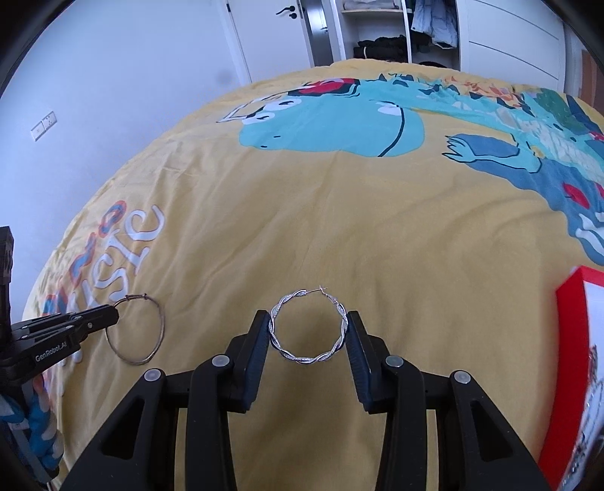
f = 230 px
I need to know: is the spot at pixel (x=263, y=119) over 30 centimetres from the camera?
yes
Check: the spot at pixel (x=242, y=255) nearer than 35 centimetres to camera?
yes
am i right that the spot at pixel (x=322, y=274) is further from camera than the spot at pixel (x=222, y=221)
no
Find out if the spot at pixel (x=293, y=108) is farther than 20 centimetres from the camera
yes
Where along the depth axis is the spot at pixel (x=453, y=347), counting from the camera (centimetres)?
~11.7 centimetres
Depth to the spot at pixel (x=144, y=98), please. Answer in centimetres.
~100.3 centimetres
